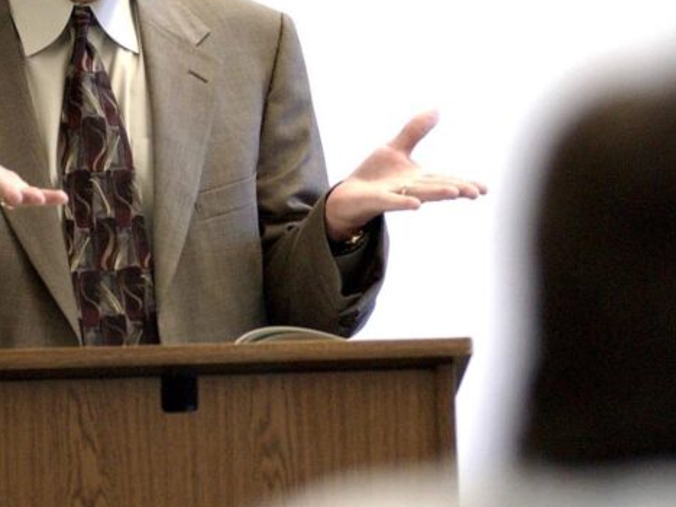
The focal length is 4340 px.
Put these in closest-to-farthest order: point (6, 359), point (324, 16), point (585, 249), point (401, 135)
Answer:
point (585, 249) → point (6, 359) → point (401, 135) → point (324, 16)

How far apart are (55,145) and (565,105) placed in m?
4.40

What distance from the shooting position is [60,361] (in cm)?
507

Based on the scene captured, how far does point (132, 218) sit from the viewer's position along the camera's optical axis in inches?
250

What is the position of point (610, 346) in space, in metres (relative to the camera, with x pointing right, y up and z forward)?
(0.12, -0.04, 1.96)

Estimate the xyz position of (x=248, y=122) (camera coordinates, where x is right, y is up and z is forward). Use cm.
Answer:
(-14, 20, 672)

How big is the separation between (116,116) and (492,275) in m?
2.57

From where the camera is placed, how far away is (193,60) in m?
6.73

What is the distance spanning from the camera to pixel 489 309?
8.94 metres

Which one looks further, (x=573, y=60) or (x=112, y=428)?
(x=573, y=60)

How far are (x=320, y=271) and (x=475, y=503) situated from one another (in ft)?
13.6

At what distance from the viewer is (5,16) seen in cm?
669

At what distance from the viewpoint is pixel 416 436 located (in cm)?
531

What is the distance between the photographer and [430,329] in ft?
29.2

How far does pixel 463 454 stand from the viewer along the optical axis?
8.69 m

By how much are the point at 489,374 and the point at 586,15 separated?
81 cm

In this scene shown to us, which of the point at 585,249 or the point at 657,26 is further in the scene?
the point at 657,26

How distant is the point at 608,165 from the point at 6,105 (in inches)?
180

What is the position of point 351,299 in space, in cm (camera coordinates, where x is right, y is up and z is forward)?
(2, -6, 616)

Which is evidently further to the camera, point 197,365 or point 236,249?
point 236,249

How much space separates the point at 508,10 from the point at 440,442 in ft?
12.5

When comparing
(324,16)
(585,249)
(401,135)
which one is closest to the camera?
(585,249)

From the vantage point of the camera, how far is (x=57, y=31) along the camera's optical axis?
21.9 ft
